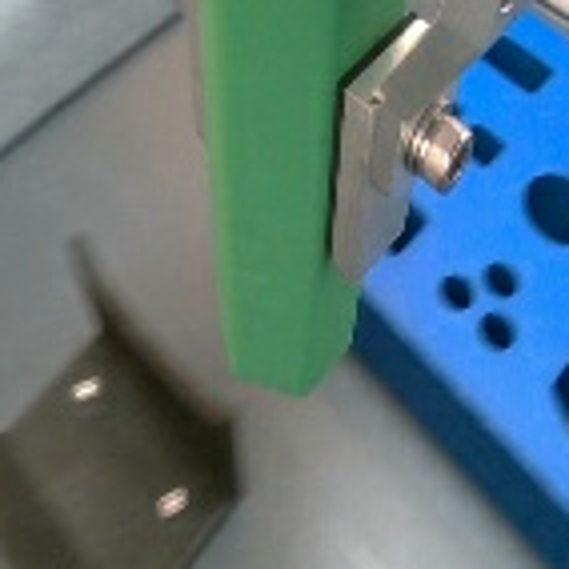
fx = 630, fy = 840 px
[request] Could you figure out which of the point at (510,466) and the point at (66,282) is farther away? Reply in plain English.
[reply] It would be the point at (66,282).
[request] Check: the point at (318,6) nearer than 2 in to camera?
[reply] nope
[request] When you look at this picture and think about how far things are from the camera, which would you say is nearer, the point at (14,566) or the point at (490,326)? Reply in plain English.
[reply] The point at (14,566) sits closer.
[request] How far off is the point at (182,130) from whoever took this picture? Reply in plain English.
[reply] It's about 18.3 in away.
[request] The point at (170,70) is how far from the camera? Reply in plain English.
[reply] 19.5 in from the camera.
